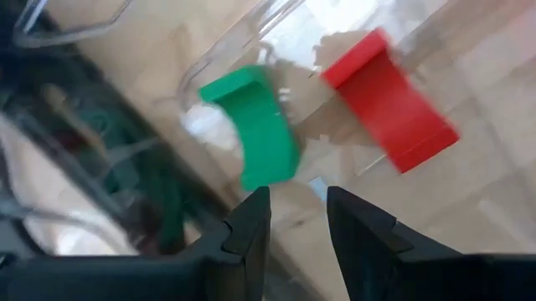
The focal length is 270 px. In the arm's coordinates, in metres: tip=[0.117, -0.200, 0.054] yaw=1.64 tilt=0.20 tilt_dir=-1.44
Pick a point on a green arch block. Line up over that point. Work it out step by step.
Green arch block: at (259, 135)
Spot straight below the gripper: (307, 147)
Gap right in the image ≈ -0.025 m
Gap up in the image ≈ 0.013 m
Image right, in the arm's axes = (cos(yaw), sin(yaw)) = (cos(1.64), sin(1.64)) = (-0.069, 0.998)
Image up, in the arm's axes = (-sin(yaw), cos(yaw)) = (-0.998, -0.069)
Move = gap right * image right + gap up * image up = -0.025 * (-0.069, 0.998) + 0.013 * (-0.998, -0.069) = (-0.011, -0.026) m
Target = tip + move = (0.117, -0.200) + (-0.011, -0.026) = (0.106, -0.226) m
Distance to move = sqrt((-0.011)^2 + (-0.026)^2) = 0.028 m
Lined up to begin with (within 0.02 m)? 0.028 >= 0.02, so no
